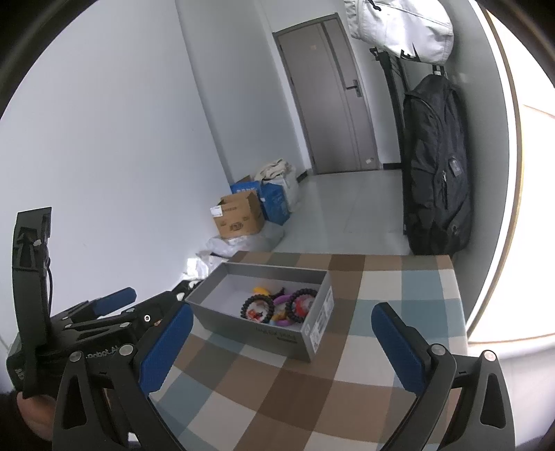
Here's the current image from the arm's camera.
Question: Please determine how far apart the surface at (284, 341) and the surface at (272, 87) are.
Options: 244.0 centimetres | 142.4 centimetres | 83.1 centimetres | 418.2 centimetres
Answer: 244.0 centimetres

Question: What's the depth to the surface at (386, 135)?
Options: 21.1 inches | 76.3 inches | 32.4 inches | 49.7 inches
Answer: 76.3 inches

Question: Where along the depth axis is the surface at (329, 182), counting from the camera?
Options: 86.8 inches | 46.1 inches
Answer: 86.8 inches

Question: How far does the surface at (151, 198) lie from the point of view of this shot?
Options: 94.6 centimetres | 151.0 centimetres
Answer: 94.6 centimetres

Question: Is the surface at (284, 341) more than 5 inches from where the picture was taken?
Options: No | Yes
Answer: Yes

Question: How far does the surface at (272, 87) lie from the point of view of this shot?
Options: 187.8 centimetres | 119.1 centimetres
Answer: 187.8 centimetres

